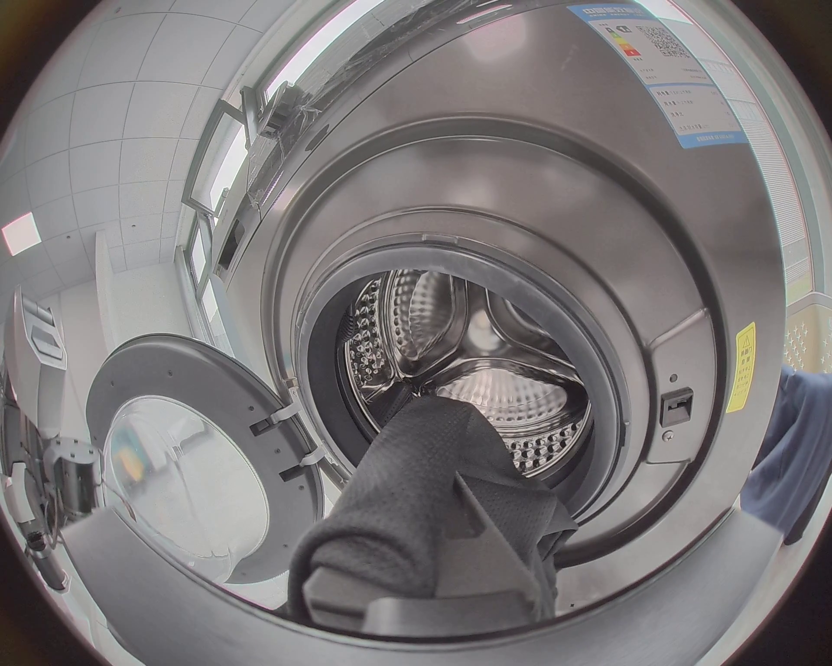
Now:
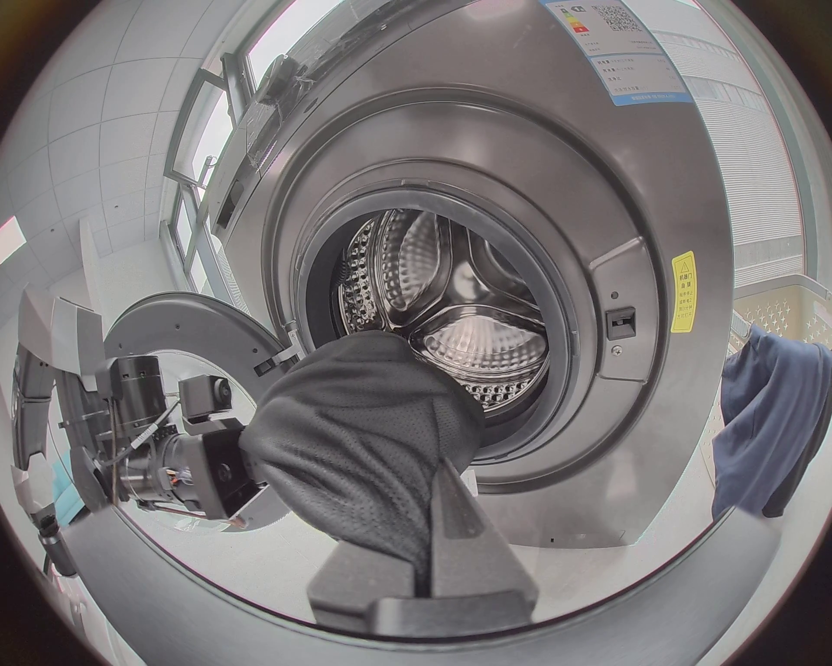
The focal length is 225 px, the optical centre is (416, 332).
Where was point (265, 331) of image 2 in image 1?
[264, 386]
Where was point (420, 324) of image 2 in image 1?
[432, 375]
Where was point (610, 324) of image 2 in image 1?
[665, 409]
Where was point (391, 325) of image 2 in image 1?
[401, 375]
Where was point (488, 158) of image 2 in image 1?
[533, 209]
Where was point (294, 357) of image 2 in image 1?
[294, 416]
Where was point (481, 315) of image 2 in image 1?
[499, 368]
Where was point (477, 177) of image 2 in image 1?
[518, 234]
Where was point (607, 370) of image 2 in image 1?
[655, 455]
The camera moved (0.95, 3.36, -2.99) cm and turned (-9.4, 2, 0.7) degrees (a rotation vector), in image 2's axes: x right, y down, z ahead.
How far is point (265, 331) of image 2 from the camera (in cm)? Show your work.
Same point in image 1: (264, 386)
Lens distortion: too large to triangulate
Depth by eye ≈ 29.7 cm
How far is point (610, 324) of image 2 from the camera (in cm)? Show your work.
Same point in image 1: (665, 409)
Lens distortion: too large to triangulate
Depth by eye ≈ 12.6 cm
